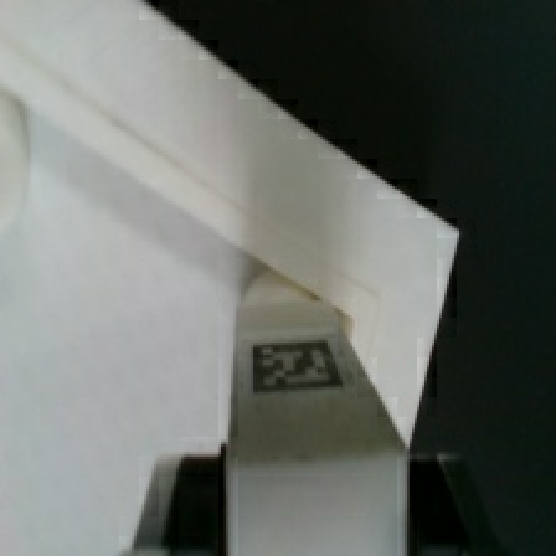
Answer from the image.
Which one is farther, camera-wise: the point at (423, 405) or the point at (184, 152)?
The point at (423, 405).
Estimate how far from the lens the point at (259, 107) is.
11.9 centimetres.
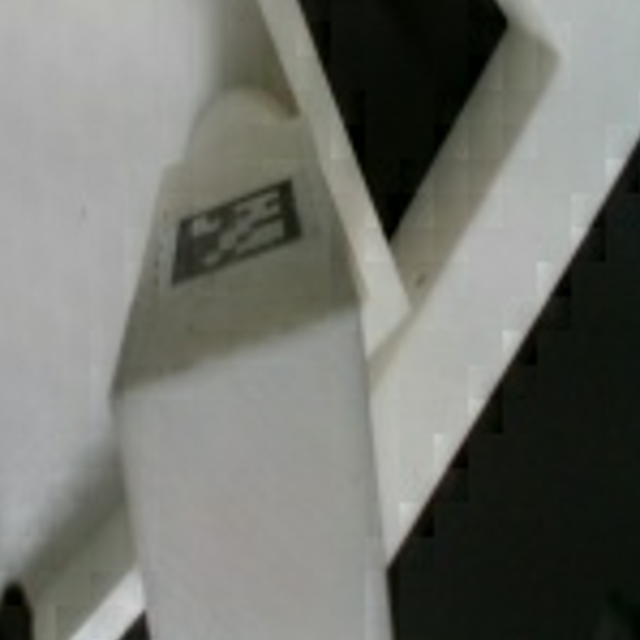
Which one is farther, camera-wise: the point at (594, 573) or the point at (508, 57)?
The point at (594, 573).
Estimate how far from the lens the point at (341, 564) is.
7.9 centimetres.
